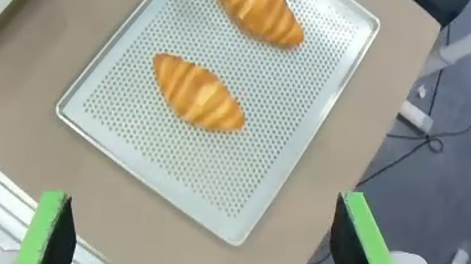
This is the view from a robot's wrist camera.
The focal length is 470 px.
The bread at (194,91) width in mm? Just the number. 68
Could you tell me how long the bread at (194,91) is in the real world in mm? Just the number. 141
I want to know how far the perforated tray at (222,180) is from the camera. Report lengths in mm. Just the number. 613
